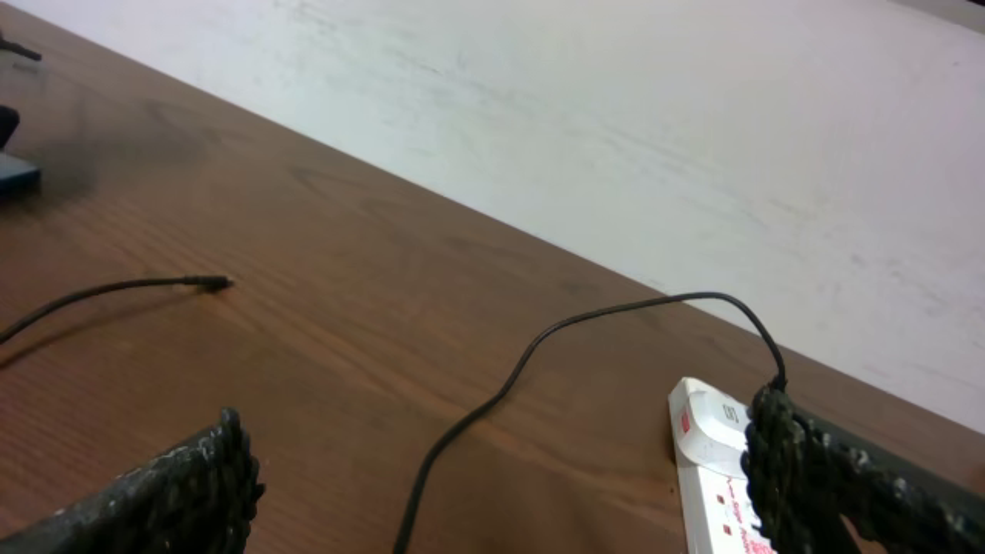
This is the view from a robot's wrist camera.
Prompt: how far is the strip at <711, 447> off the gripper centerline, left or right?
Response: right 5.7 inches

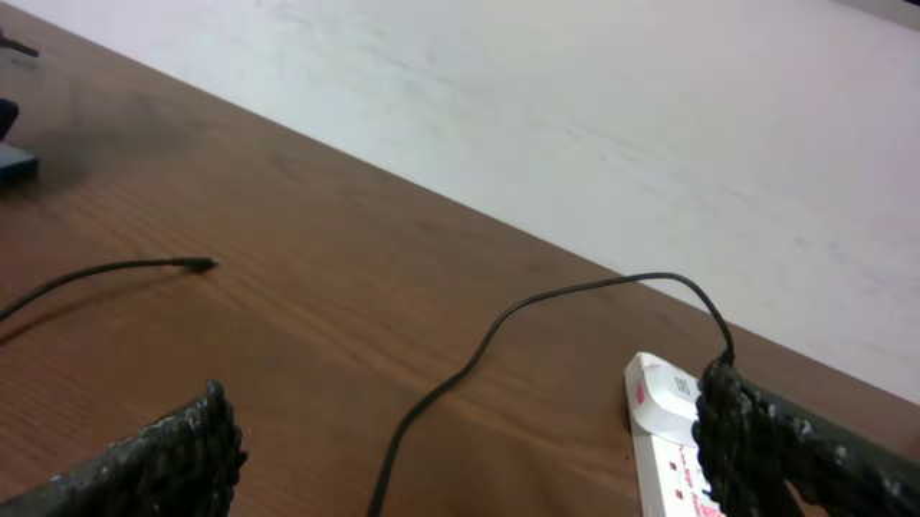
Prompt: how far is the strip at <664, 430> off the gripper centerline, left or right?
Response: right 5.8 inches

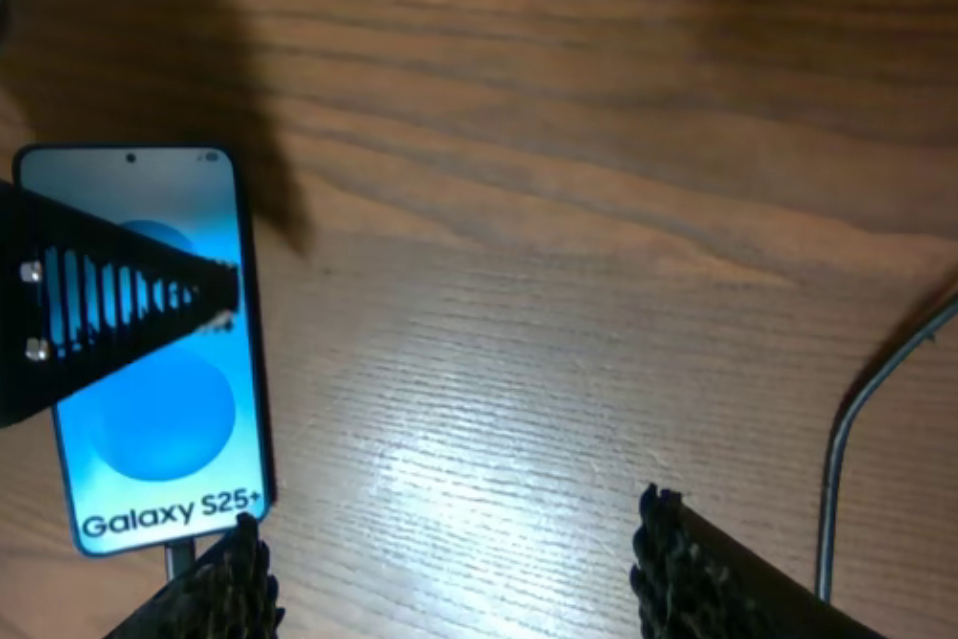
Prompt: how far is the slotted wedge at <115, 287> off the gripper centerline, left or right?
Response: left 3.9 inches

